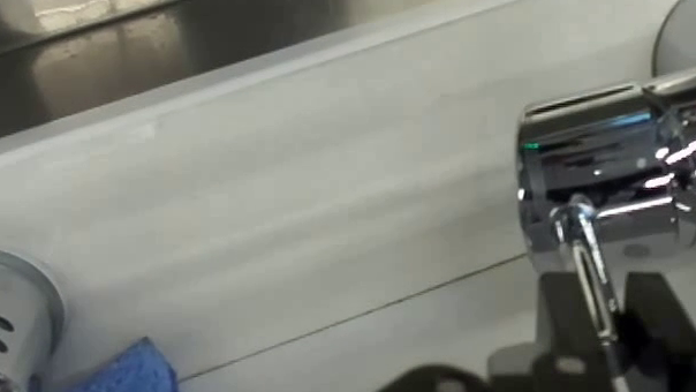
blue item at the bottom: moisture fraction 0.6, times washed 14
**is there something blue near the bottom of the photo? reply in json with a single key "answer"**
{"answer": "yes"}

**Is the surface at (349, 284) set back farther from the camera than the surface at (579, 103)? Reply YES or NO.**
YES.

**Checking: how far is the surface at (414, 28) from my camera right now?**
Around 25.8 cm.

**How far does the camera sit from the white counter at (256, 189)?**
About 26.7 cm.

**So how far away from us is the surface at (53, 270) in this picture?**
The camera is 26.5 cm from the surface at (53, 270).

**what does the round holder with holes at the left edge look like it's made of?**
metal, probably steel

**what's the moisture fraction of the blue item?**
0.6

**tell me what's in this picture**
a close view of a white counter with a shiny chrome fixture and thin lever on the right, black gripper fingers below it, a bit of blue cloth and a holder with holes at the left, and a metal basin along the top.

